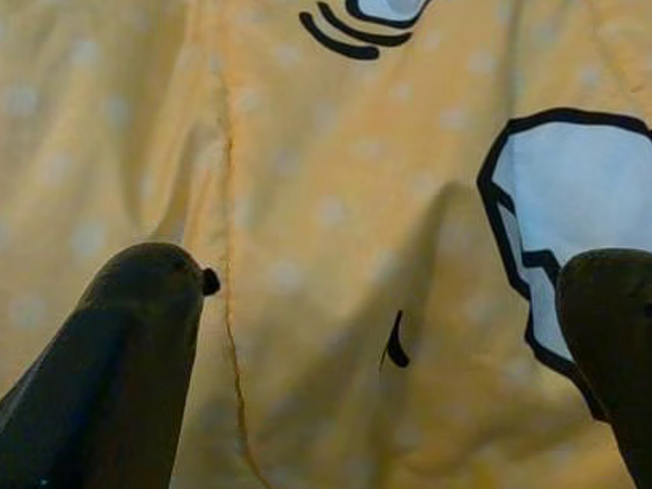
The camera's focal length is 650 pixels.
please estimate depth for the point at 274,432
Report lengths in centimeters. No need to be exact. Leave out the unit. 22
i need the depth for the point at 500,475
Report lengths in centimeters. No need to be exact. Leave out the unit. 24
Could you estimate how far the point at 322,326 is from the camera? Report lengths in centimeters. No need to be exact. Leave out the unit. 20
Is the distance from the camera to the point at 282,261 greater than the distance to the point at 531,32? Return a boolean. False
